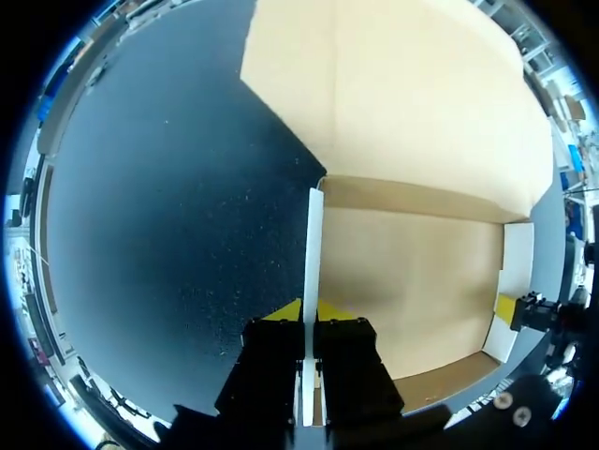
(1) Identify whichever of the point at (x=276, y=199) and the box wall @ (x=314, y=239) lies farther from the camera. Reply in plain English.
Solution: Seen from the camera, of the point at (x=276, y=199) and the box wall @ (x=314, y=239) the further one is the point at (x=276, y=199).
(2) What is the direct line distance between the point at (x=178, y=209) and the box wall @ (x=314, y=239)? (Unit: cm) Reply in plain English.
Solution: distance from the point at (x=178, y=209) to the box wall @ (x=314, y=239) is roughly 10.0 cm
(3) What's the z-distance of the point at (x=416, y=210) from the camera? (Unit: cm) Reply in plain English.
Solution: From the lens, the point at (x=416, y=210) is about 11.5 cm away.
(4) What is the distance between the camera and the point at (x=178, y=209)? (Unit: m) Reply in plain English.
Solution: From the viewpoint of this photo, the point at (x=178, y=209) is 0.117 m away.
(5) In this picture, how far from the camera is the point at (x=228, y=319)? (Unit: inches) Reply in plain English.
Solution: The depth of the point at (x=228, y=319) is 4.6 in.
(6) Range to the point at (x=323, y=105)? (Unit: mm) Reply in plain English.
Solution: The estimated depth of the point at (x=323, y=105) from the camera is 121 mm.
